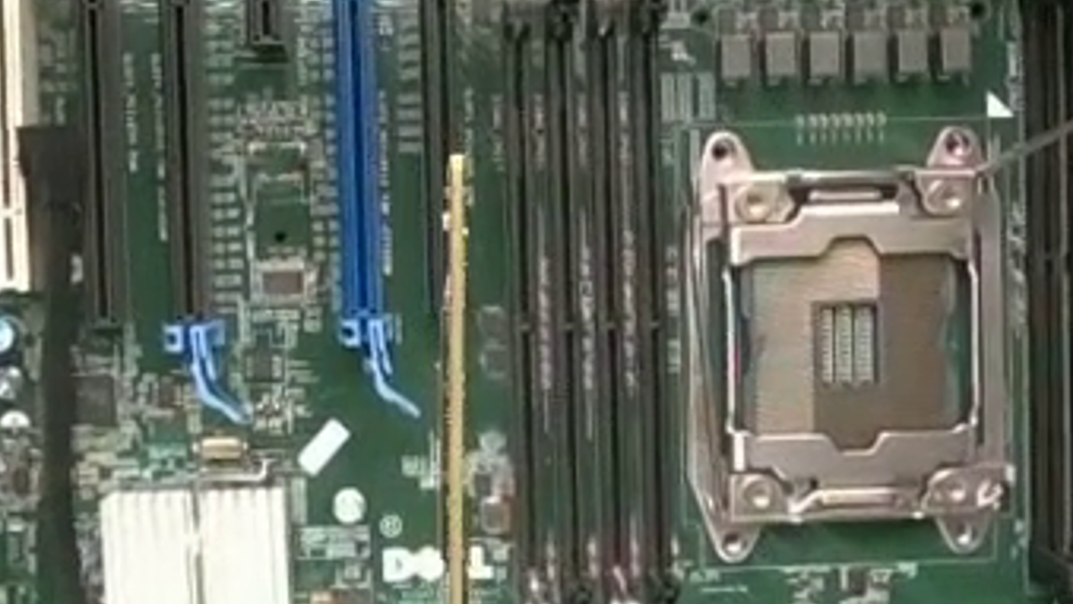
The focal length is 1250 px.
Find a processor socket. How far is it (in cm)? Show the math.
Location: (853, 283)
Endpoints: (845, 173), (852, 521)
Span in pixels = sqrt((852 - 845)**2 + (521 - 173)**2) = 348 px
True span ~ 8.4 cm
Distance from the camera = focal length * true span / span in pixels = 1250 * 8.4 / 348 = 30.2 cm
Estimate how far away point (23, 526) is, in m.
0.308
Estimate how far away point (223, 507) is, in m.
0.302
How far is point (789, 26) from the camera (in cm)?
30.2
